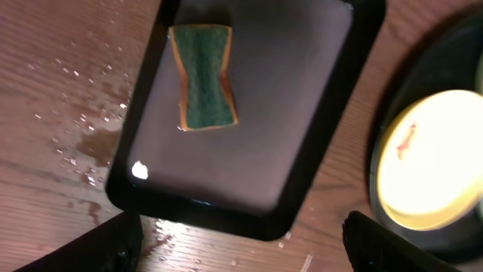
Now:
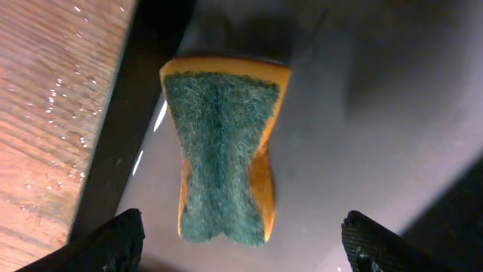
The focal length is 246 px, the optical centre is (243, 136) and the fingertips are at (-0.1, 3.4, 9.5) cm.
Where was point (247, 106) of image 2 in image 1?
[215, 39]
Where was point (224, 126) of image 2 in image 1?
[204, 54]
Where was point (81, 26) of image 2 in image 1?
[115, 16]
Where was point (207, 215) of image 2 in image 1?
[201, 109]
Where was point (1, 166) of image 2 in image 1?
[49, 116]
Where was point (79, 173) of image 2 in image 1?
[108, 113]
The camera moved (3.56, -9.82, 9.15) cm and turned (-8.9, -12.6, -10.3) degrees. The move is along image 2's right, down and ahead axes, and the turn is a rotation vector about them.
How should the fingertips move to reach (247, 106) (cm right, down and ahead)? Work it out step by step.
Match in image 1: (215, 39)
Lens distortion: small
Corrected for the turn = (215, 39) rotated by (8.9, 12.6, 10.3) degrees = (292, -8)
Shift in y = -8 - 106 = -114 px
Pixels from centre = -8 - 136 = -144 px
Depth = (focal length · move down - pixels from centre · move ahead) / shift = (246 · (-9.82) - (-144) · 9.15) / (-114) = (-2415.72 - (-1317.6)) / (-114) = -1098.12 / (-114) = 9.6 cm
Right of the camera = (x - centre x) · depth / focal length = (247 - 243) · 9.6 / 246 = 0.2 cm
Down from the camera = (y - centre y) · depth / focal length = (106 - 136) · 9.6 / 246 = -1.2 cm
Offset = (right, down, depth) - fingertips = (0.2, -1.2, 9.6) - (-0.1, 3.4, 9.5) = (0.3, -4.6, 0.1) cm
Between the fingers? no
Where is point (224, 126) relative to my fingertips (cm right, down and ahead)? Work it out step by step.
Match in image 1: (204, 54)
Lens distortion: small
Corrected for the turn = (204, 54) rotated by (8.9, 12.6, 10.3) degrees = (277, 8)
Shift in y = 8 - 126 = -118 px
Pixels from centre = 8 - 136 = -128 px
Depth = (focal length · move down - pixels from centre · move ahead) / shift = (246 · (-9.82) - (-128) · 9.15) / (-118) = (-2415.72 - (-1171.2)) / (-118) = -1244.52 / (-118) = 10.5 cm
Right of the camera = (x - centre x) · depth / focal length = (224 - 243) · 10.5 / 246 = -0.8 cm
Down from the camera = (y - centre y) · depth / focal length = (126 - 136) · 10.5 / 246 = -0.4 cm
Offset = (right, down, depth) - fingertips = (-0.8, -0.4, 10.5) - (-0.1, 3.4, 9.5) = (-0.7, -3.8, 1.0) cm
Between the fingers? no
